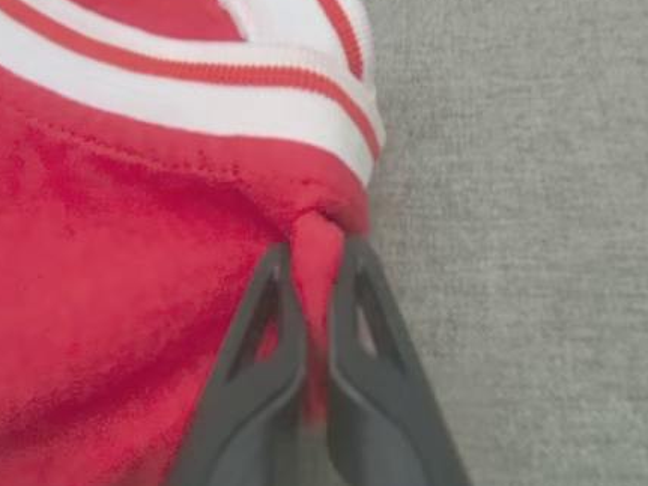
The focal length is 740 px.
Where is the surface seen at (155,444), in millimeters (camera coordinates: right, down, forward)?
(-22, 26, 98)

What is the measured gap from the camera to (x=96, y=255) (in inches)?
4.03

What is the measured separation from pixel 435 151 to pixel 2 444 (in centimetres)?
9.3

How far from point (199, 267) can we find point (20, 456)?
33mm

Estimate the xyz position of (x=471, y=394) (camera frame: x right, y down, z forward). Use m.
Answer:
(0.022, 0.023, 0.115)

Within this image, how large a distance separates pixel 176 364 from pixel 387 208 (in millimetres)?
55

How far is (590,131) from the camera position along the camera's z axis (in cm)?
14.5

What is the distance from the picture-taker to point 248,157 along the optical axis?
0.10m

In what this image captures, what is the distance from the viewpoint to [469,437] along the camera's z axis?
0.11m

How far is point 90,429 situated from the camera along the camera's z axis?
3.86 inches

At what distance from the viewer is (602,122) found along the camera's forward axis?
14.7 centimetres

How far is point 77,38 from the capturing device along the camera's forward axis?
11.8 centimetres

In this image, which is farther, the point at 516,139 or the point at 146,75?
the point at 516,139

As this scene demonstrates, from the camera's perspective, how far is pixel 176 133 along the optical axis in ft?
0.35

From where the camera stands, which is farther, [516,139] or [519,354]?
[516,139]

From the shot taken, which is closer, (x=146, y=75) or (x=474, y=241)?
(x=146, y=75)

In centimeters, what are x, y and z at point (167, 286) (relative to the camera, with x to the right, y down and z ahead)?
(-2.2, 0.6, 10.1)

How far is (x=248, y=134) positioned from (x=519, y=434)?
59mm

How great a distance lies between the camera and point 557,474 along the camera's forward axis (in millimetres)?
106

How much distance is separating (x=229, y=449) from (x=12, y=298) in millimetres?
45

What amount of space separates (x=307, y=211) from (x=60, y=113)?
0.04 m
